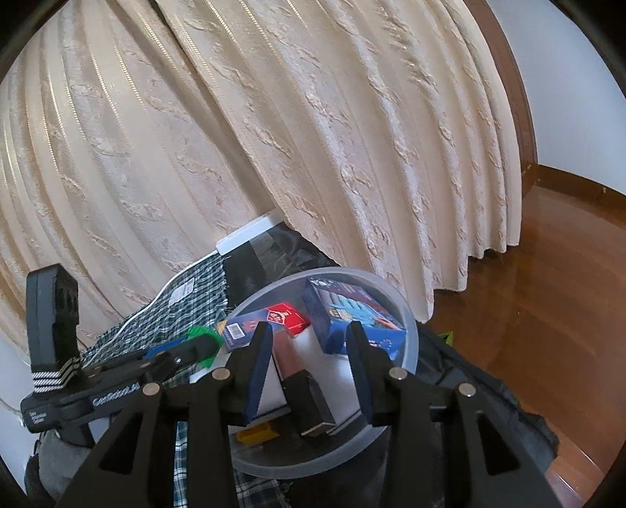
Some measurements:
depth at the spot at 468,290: 0.982 metres
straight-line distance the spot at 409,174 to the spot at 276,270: 0.464 metres
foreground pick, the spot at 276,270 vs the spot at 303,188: the spot at 276,270
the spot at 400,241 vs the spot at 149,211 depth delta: 0.279 metres
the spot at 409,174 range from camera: 0.590 metres
